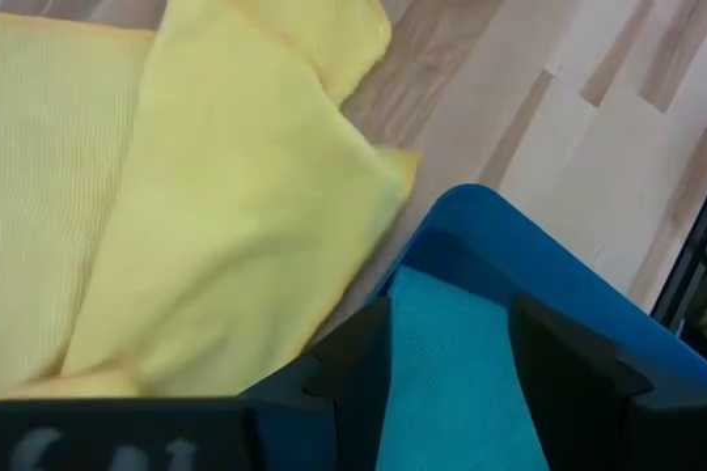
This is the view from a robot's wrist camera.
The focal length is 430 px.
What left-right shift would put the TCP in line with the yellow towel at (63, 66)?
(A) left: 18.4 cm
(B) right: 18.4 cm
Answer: A
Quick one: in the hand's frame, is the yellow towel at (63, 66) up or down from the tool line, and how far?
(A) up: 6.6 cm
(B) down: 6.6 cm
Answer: A
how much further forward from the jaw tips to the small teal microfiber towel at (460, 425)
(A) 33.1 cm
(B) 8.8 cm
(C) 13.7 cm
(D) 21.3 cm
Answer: B
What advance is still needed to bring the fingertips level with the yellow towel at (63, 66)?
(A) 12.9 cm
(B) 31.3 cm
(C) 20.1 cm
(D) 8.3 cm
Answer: A
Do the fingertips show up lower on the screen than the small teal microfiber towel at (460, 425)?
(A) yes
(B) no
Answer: B
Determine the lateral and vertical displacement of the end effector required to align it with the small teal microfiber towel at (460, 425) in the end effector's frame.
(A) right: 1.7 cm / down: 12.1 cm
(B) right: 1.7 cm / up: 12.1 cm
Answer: A
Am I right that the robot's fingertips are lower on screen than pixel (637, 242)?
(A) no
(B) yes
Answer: B
